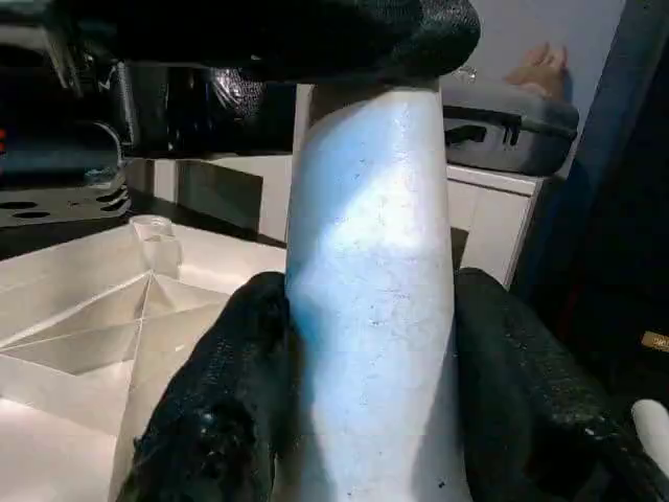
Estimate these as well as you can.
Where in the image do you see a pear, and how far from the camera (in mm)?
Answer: not in frame
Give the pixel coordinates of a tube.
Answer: (371, 303)
